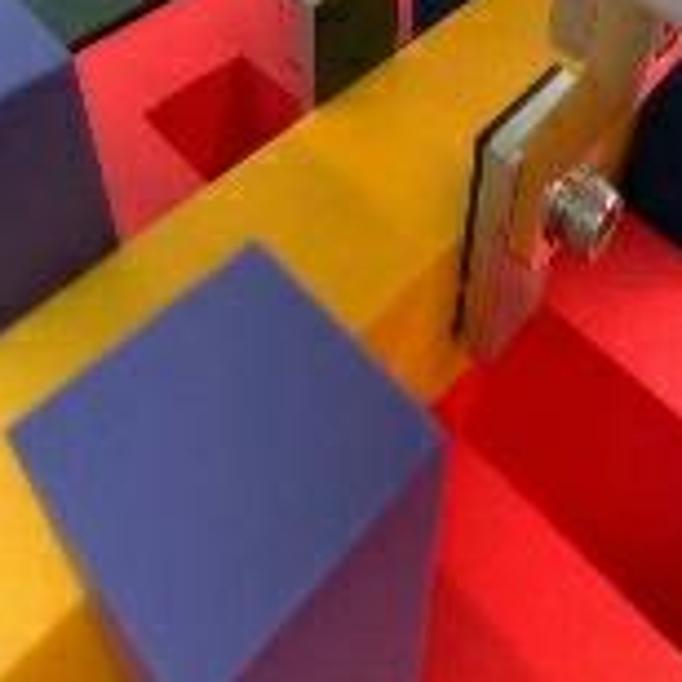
How far away does pixel (352, 254) sit from the point where this was shot?
11.6cm.
is the camera less than 6cm away from pixel (24, 108)
(Y/N)
N.
What's the camera depth reading for pixel (436, 498)?
7.0cm.
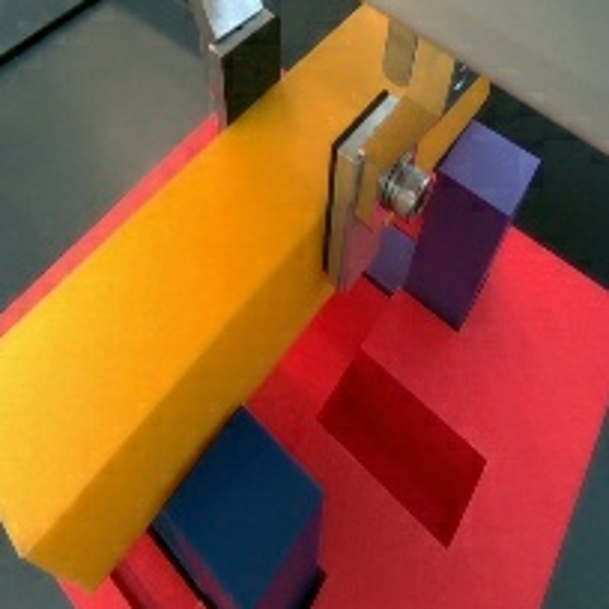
How far away does pixel (556, 261) sit from the point where this was shot?
24.1cm.
is the camera less than 20cm away from pixel (37, 407)
(Y/N)
Y.
What's the camera depth reading for pixel (383, 261)?
24.7cm.
